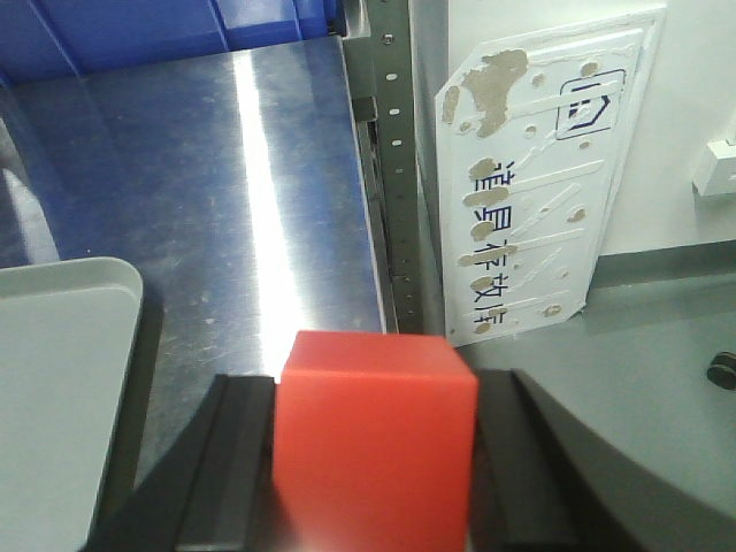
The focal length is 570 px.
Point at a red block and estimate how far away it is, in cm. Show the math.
Location: (376, 408)
Edges: (275, 440), (472, 447)
Span in the image = √((472 − 275)² + (447 − 440)²) = 197 px
Actual span ≈ 3.2 cm
Distance from the camera = focal length × actual span ÷ span in the image = 570 × 3.2 ÷ 197 = 9.3 cm
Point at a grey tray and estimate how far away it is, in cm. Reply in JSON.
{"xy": [67, 313], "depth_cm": 33.1}
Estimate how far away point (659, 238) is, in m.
1.105
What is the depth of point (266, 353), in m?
0.305
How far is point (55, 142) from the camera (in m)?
0.453
